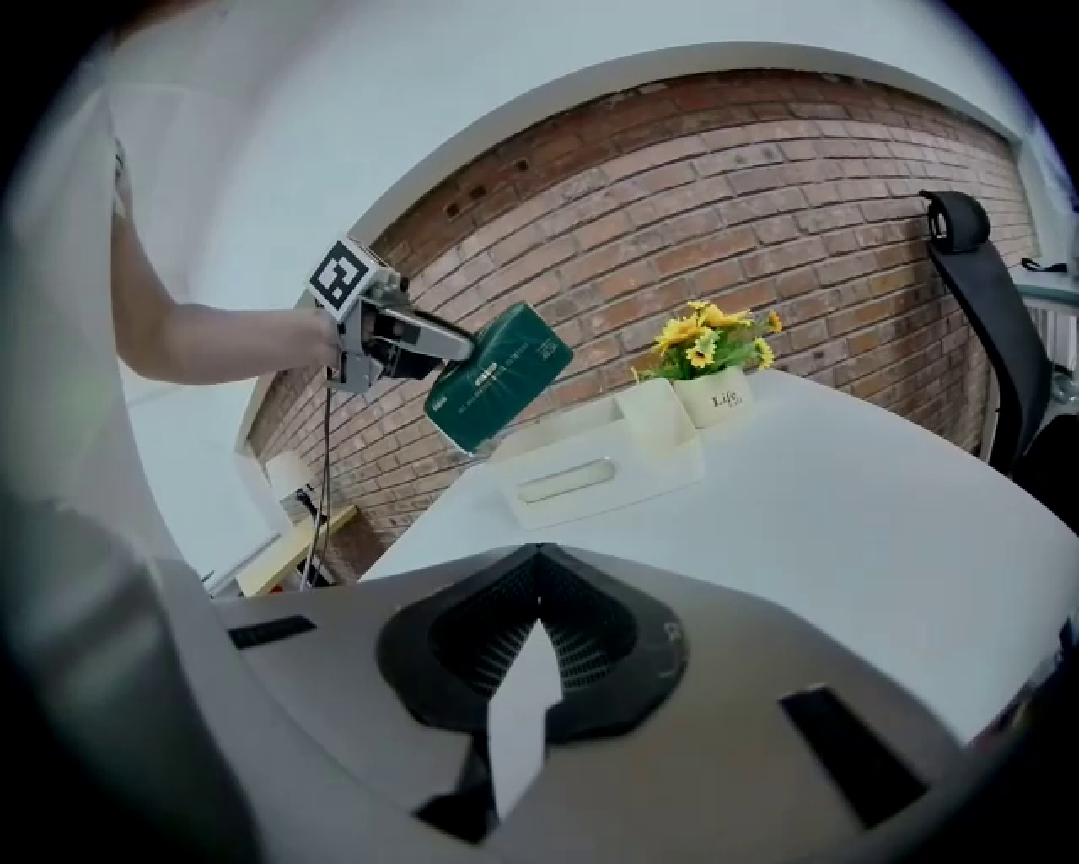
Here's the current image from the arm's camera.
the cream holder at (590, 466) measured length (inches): 9.5
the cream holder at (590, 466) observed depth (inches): 10.9
